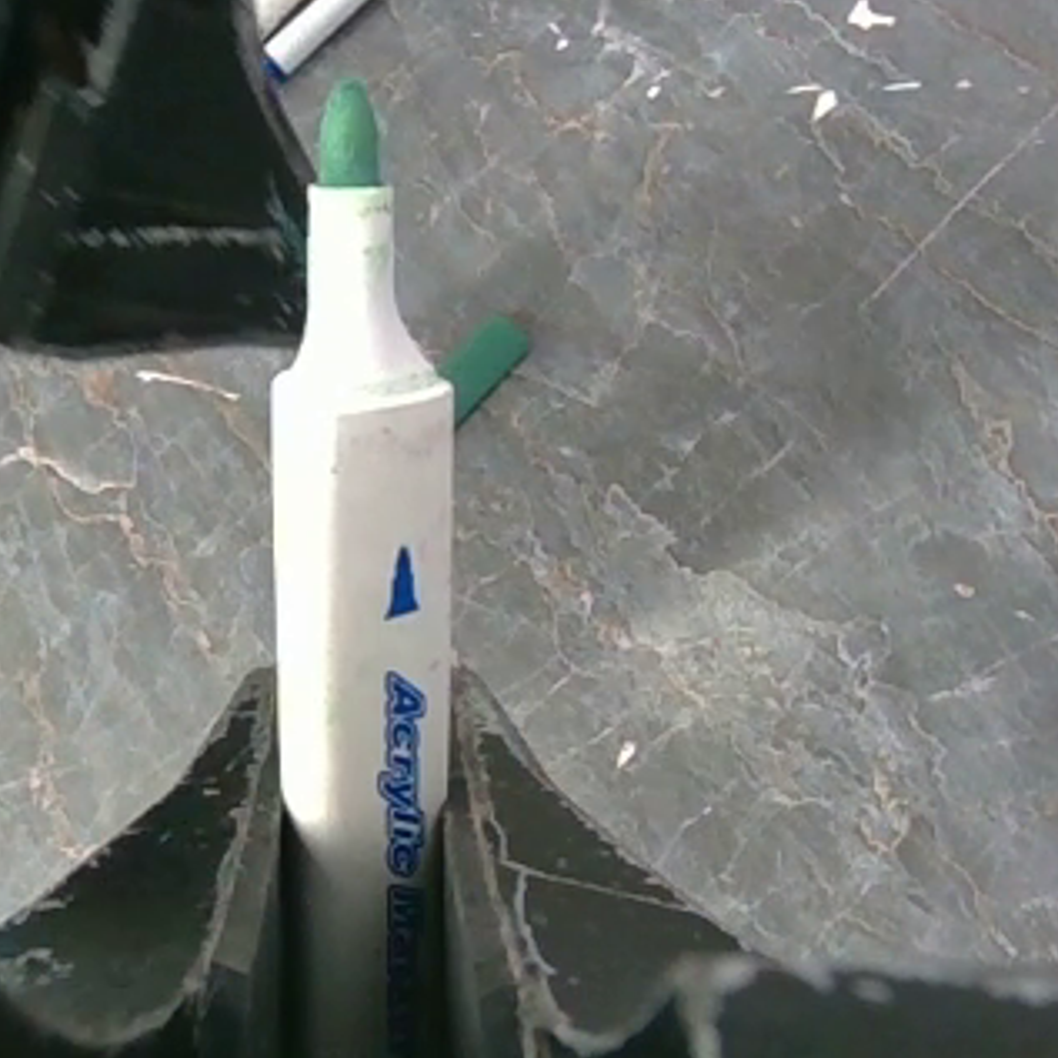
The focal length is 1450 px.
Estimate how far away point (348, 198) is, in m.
0.09
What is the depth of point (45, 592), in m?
0.38
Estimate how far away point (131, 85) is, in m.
0.22
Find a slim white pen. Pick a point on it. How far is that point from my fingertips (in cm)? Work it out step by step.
Where the fingertips would meet: pixel (371, 698), depth: about 15.0 cm
Slim white pen: pixel (358, 395), depth: about 9.6 cm
Forward = object depth - fingertip depth = 9.6 - 15.0 = -5.4 cm
Right of the fingertips: about 0.0 cm
Down from the fingertips: about -2.6 cm
Distance = sqrt(forward^2 + right^2 + down^2) = sqrt((-5.4)^2 + 0.0^2 + (-2.6)^2) = 6.0 cm
